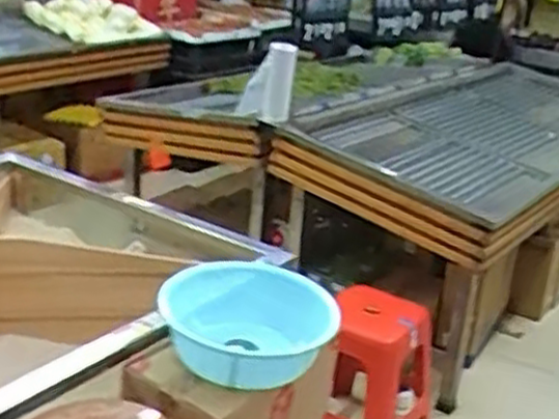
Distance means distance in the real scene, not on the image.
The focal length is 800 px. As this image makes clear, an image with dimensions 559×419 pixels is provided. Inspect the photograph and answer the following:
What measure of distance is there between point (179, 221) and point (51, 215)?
47.5cm

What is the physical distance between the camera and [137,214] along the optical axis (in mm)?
2011

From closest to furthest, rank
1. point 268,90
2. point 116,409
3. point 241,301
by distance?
point 116,409, point 241,301, point 268,90

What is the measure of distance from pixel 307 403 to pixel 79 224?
2.782ft

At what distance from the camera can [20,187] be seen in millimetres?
2247

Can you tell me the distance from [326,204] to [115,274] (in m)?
1.287

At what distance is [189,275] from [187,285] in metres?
0.036

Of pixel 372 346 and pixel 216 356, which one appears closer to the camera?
pixel 216 356

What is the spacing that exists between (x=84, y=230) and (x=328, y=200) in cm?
100.5

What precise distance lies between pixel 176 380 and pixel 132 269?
1.396 feet

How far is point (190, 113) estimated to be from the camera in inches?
111.40

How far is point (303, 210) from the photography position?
2.973 m

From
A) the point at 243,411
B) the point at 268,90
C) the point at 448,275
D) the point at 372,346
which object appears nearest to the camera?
the point at 243,411

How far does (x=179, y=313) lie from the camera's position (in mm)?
1381

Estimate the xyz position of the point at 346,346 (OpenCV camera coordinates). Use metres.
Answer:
(0.201, 0.409, 2.376)

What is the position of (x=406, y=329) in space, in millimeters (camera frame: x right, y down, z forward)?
(376, 356, 2366)

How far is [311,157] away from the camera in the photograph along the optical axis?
256.9 cm

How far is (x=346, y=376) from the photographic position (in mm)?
2696

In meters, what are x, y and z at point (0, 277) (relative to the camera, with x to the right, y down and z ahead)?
(-0.609, 0.148, 1.777)

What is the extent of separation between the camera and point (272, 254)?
1.799 m

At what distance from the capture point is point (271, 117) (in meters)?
2.673

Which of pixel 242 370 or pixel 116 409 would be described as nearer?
pixel 116 409

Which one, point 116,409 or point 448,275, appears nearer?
point 116,409
